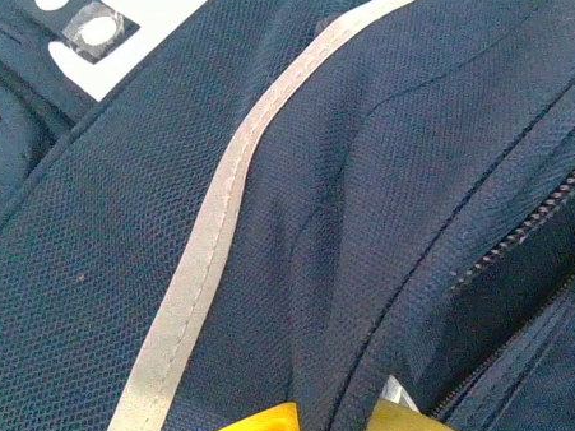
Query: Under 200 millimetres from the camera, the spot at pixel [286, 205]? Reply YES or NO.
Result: YES.
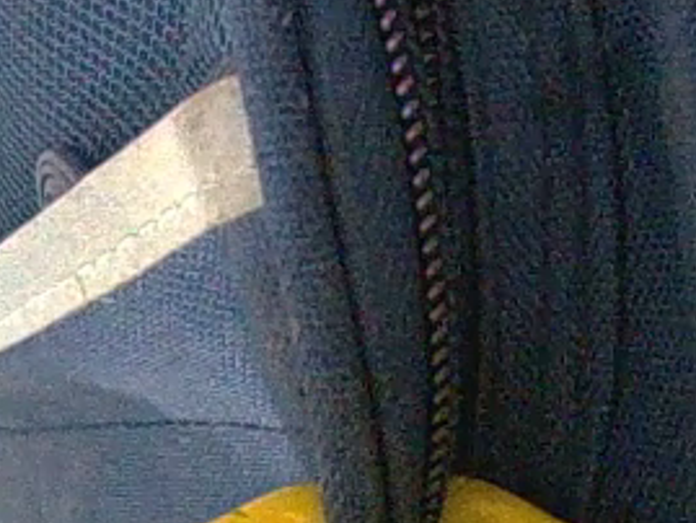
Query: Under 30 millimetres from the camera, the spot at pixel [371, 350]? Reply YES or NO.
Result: NO.
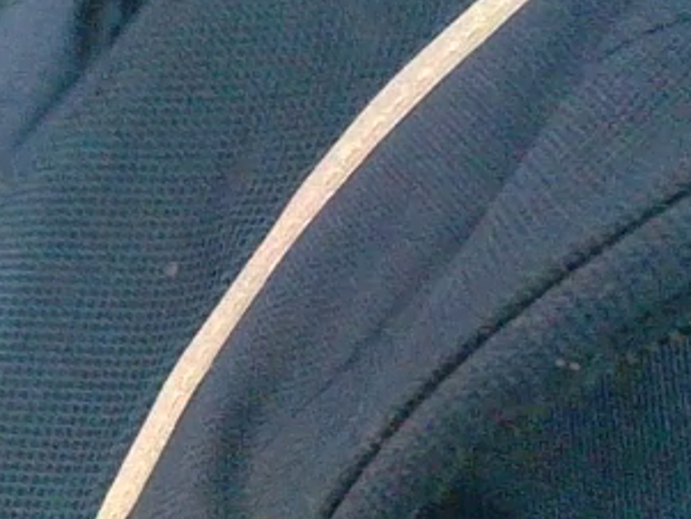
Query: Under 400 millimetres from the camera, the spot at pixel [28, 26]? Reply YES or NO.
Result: YES.
